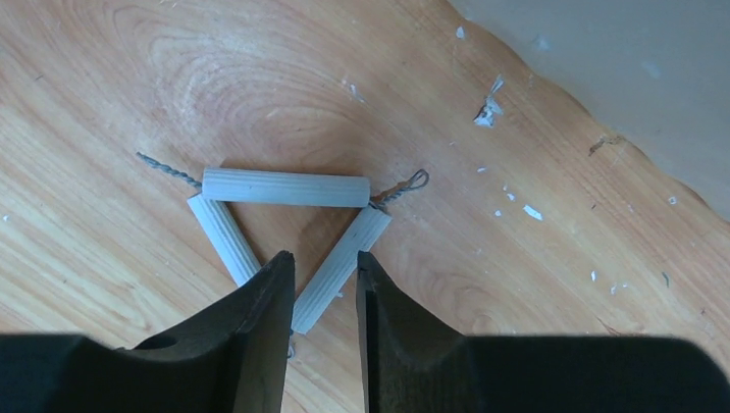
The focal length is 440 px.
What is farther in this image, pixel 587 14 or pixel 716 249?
pixel 716 249

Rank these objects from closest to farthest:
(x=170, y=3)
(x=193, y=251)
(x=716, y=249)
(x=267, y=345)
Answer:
(x=267, y=345) < (x=170, y=3) < (x=193, y=251) < (x=716, y=249)

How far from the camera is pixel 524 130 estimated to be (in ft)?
0.518

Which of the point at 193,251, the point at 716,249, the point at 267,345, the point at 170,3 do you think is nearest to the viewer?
the point at 267,345

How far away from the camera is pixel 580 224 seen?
0.170m

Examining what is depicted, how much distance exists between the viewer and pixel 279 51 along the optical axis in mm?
143

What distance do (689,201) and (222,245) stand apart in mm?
175

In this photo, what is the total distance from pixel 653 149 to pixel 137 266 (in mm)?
194

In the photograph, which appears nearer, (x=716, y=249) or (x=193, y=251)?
(x=193, y=251)

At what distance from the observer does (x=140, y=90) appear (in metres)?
0.141

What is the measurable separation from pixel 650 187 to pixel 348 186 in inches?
4.49

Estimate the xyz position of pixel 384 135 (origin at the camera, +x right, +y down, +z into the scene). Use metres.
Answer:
(0.007, -0.025, 0.153)

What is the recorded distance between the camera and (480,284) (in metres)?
0.173

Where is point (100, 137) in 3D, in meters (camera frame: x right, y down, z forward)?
(-0.090, -0.024, 0.144)

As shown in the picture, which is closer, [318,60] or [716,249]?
[318,60]

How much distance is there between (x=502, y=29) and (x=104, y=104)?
0.135 metres

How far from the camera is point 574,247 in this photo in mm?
172

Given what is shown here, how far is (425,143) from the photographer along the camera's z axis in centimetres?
15.6

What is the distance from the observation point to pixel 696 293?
18.3 cm

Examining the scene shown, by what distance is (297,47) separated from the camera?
0.143 metres

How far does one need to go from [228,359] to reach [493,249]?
12.6 cm

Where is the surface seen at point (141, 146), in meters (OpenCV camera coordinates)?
(-0.077, -0.021, 0.146)

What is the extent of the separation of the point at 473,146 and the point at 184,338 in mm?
118
